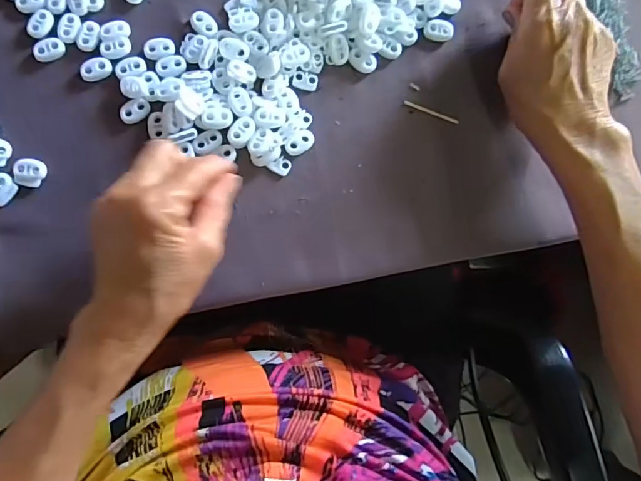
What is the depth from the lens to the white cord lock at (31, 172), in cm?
33.7
